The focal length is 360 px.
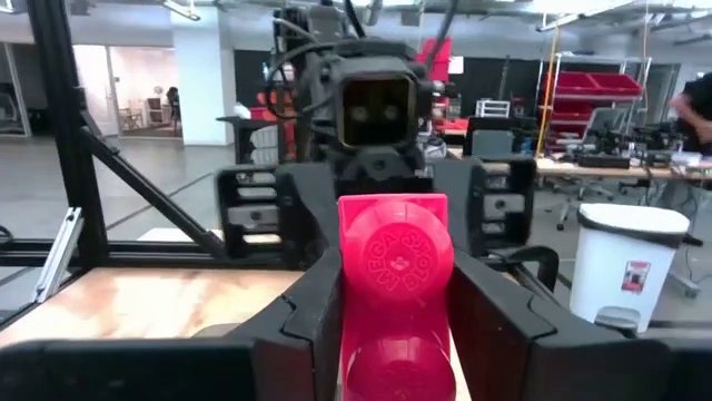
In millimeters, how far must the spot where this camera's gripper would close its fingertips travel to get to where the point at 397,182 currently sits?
102

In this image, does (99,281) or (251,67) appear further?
(251,67)

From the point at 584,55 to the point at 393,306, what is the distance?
17.610 feet

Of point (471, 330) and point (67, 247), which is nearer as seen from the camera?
point (471, 330)

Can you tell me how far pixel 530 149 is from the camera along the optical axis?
2.46m

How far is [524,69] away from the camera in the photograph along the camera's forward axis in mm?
4416

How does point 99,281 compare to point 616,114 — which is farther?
point 616,114

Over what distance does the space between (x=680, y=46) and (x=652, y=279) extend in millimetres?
4359

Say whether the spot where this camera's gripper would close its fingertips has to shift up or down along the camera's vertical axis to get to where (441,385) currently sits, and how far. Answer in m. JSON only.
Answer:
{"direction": "down", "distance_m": 0.025}

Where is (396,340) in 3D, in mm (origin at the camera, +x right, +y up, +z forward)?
(10, -34, 88)

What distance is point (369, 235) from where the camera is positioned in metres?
0.09

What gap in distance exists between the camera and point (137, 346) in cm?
3.4

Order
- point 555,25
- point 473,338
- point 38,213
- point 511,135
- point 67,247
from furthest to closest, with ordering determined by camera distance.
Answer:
point 555,25 > point 38,213 > point 511,135 > point 67,247 > point 473,338

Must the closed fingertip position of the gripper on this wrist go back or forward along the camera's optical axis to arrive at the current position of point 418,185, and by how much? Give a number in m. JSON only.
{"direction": "forward", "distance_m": 0.088}

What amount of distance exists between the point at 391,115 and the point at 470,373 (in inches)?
6.12

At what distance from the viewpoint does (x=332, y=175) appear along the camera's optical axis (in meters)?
0.20

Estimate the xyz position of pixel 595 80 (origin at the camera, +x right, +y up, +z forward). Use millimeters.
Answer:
(2647, 1346, 3963)

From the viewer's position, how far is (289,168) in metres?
0.19

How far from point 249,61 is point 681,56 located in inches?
210.24

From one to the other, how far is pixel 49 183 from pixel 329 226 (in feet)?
15.71

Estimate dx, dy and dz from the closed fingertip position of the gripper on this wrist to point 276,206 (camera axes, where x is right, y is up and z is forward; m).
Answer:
(-0.056, 0.016, 0.089)

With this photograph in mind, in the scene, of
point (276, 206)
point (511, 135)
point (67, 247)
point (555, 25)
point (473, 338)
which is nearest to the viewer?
point (473, 338)

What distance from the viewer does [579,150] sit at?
2432 millimetres

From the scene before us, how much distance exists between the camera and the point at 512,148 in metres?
2.13

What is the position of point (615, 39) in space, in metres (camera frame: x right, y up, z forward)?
(3.233, 2.033, 4.460)

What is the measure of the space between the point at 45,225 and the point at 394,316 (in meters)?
3.57

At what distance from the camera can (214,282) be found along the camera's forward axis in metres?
0.57
